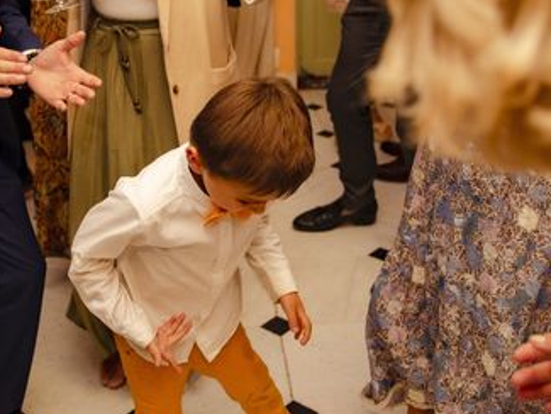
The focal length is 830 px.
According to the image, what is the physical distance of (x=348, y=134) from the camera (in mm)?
3582

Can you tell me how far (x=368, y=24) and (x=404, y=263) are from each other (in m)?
1.49

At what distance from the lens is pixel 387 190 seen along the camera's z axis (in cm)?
411

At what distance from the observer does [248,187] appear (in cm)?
172

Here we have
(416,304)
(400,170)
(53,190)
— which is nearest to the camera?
(416,304)

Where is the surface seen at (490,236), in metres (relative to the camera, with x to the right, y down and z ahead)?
(0.47, 0.06, 1.87)

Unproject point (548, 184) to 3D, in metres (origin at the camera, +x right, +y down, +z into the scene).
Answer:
(0.57, -0.05, 1.77)

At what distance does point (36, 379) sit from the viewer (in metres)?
2.75

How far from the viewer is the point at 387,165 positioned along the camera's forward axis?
14.2 ft

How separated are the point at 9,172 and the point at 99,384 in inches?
33.4

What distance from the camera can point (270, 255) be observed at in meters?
2.08

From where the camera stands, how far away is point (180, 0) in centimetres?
238

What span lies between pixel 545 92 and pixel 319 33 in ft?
16.2

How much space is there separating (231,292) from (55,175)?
1.33 metres

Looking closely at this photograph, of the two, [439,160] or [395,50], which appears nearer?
[395,50]

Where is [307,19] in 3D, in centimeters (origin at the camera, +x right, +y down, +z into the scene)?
(21, -124, 545)

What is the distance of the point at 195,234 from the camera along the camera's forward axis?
1.86 metres

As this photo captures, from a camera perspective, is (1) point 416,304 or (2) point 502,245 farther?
(1) point 416,304

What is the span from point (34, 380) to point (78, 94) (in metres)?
1.22

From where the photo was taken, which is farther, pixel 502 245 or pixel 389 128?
pixel 389 128

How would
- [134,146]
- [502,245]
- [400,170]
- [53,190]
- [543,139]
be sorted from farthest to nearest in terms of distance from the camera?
[400,170]
[53,190]
[134,146]
[502,245]
[543,139]

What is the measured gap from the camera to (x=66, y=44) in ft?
6.68

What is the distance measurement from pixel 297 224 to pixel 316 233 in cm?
9
